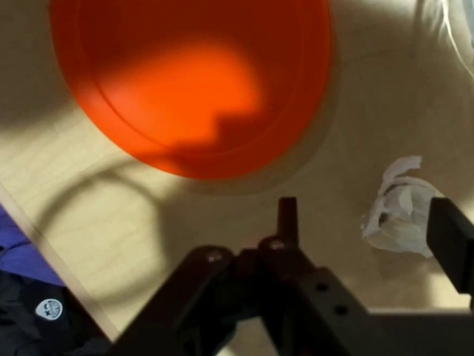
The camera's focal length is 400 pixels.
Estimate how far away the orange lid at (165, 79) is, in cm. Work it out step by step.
Real size ≈ 15.4 cm
Opposite edges: (65, 79), (326, 79)
Size in pixels = 326 - 65 = 261 px
Depth = focal length · real size / size in pixels = 400 · 15.4 / 261 = 23.6 cm
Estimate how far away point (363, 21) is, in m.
0.20
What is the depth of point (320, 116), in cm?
22.8
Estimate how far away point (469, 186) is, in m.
0.23
